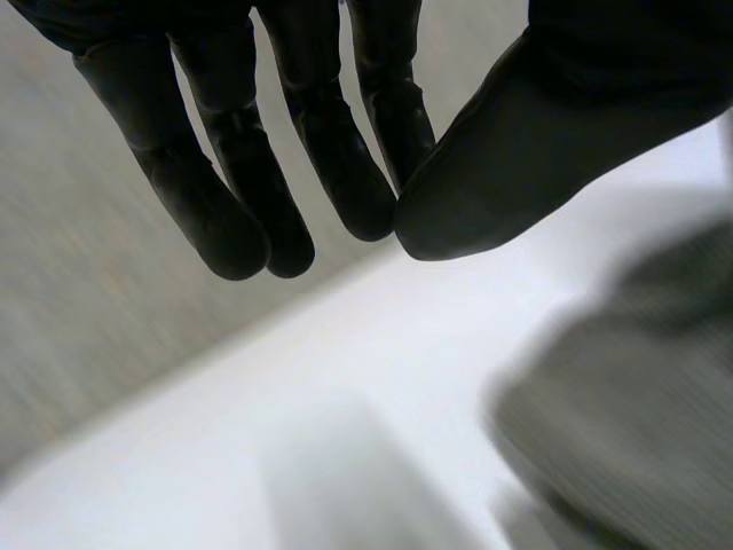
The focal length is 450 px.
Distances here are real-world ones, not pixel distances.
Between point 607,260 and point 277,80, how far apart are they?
45.5 centimetres

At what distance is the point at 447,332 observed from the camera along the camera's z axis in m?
0.444

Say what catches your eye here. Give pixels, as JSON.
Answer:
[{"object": "towel", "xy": [641, 391]}]

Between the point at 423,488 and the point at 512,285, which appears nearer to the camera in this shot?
the point at 423,488

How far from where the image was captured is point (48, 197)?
51.9cm

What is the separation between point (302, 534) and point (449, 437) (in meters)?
0.120

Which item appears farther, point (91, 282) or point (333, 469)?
point (91, 282)

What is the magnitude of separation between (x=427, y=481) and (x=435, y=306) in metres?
0.224

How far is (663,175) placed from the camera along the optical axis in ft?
1.808

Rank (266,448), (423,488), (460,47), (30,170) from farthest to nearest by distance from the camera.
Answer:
(460,47) > (30,170) > (266,448) > (423,488)

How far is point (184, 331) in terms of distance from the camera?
0.611m

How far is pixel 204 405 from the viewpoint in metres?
0.500

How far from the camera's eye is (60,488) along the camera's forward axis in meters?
0.467

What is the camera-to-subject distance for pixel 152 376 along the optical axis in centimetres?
60.6

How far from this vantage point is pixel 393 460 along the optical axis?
1.072 ft

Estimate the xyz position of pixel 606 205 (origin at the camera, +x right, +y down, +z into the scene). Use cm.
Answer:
(29.0, -8.9, 54.3)

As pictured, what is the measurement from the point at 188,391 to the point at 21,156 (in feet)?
1.073

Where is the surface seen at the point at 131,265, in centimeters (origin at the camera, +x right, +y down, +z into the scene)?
(-30.0, -1.7, 56.8)
